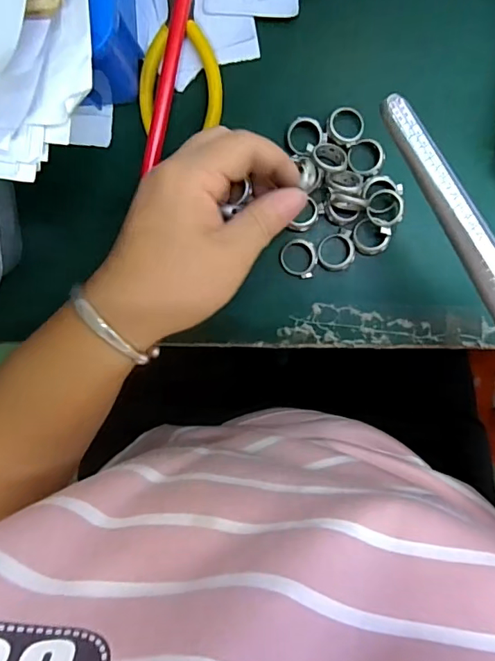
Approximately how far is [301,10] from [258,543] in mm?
281

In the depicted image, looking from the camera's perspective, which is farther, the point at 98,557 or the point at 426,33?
the point at 426,33

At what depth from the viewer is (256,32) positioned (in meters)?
0.28

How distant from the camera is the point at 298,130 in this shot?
10.95 inches

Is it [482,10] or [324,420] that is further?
[324,420]

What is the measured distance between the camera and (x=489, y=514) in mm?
328

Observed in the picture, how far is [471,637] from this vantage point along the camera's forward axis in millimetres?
187

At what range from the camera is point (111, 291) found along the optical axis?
21.8cm

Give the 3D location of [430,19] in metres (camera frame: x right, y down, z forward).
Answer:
(0.107, -0.182, 0.272)

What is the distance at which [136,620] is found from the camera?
0.16m

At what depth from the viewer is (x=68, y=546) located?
0.621 feet

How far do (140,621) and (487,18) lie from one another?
340 mm

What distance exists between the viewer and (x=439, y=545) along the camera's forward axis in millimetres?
211

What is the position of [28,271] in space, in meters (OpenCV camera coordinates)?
(-0.132, -0.036, 0.300)

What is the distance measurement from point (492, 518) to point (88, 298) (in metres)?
0.29

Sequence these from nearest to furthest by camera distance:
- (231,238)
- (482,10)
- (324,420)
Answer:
(231,238) → (482,10) → (324,420)

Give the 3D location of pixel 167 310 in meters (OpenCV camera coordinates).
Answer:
(-0.036, -0.009, 0.223)

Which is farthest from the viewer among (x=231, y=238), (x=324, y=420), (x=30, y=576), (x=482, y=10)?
(x=324, y=420)

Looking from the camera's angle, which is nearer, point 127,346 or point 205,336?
point 127,346

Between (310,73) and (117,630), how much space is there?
28.2 cm

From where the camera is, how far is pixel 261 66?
279 mm
